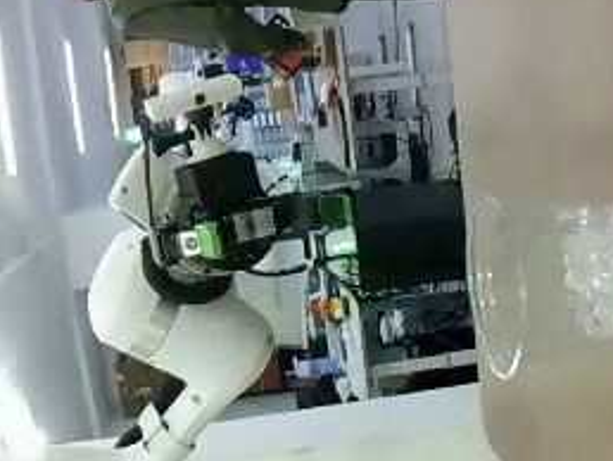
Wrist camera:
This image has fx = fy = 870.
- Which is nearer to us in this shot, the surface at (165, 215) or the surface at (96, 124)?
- the surface at (165, 215)
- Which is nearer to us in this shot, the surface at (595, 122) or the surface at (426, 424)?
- the surface at (595, 122)
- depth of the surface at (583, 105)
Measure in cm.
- around 77.1 cm
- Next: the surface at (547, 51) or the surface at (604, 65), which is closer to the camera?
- the surface at (604, 65)
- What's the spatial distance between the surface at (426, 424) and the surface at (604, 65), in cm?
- around 83.3 cm
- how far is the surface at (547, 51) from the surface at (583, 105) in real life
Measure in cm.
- around 10.0 cm
